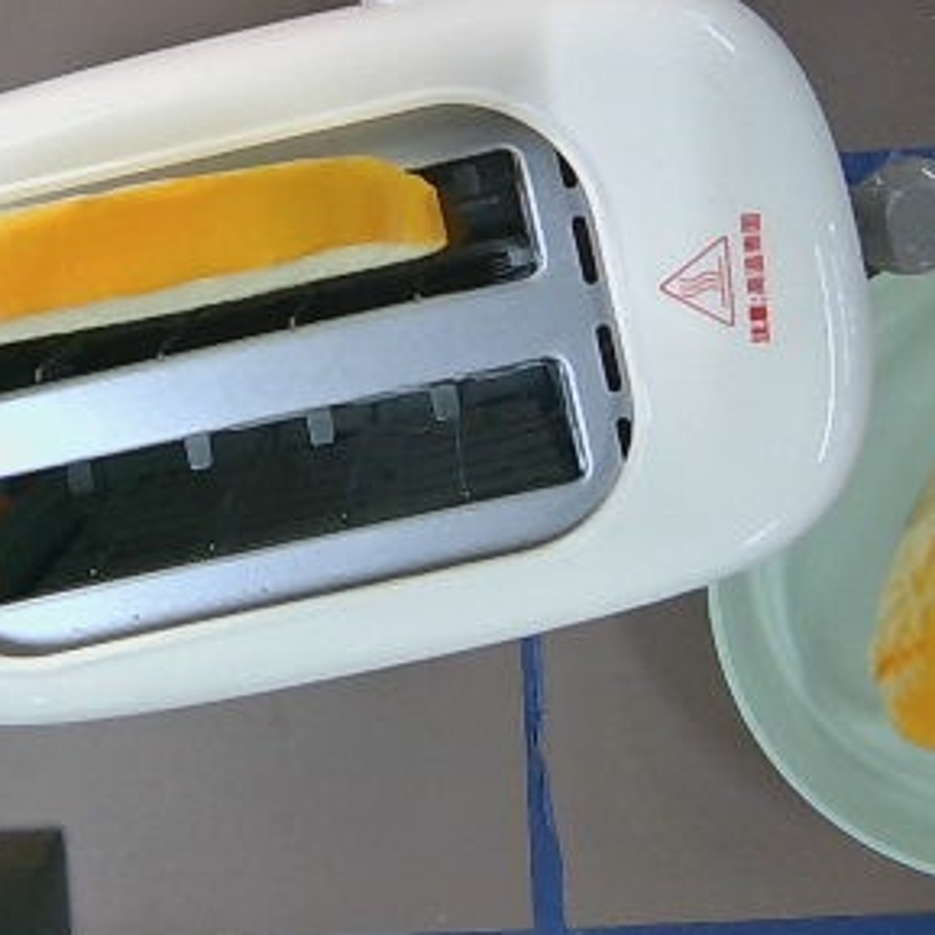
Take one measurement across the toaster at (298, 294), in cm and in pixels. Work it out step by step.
Real size ≈ 12.7 cm
Opposite edges: (242, 34), (379, 663)
Apparent size = √((379 − 242)² + (663 − 34)²) = 644 px
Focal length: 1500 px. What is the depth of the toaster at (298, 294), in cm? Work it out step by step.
Distance from the camera = focal length × real size ÷ apparent size = 1500 × 12.7 ÷ 644 = 29.6 cm
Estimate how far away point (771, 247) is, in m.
0.284
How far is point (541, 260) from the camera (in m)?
0.292
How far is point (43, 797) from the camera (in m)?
0.480
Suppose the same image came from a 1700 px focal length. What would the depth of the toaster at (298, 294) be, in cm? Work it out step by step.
Distance from the camera = focal length × real size ÷ apparent size = 1700 × 12.7 ÷ 644 = 33.5 cm
